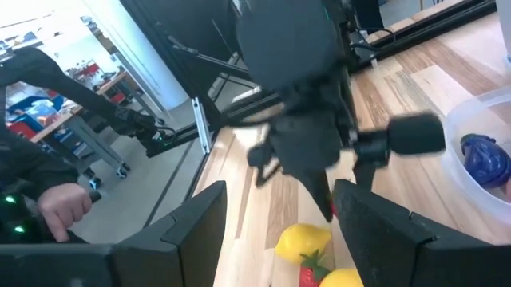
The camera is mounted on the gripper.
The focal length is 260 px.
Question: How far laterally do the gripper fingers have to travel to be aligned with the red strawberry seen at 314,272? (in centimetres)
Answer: right: 4.6 centimetres

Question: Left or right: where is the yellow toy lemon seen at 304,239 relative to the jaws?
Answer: right

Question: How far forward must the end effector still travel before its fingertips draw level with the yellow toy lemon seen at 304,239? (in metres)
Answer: 0.128 metres

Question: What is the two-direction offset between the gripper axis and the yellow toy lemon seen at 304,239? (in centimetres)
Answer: right: 4.1 centimetres and down: 13.6 centimetres

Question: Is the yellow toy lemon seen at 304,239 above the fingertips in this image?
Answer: no

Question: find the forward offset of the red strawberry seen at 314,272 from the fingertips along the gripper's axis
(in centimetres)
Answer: 9.7 centimetres

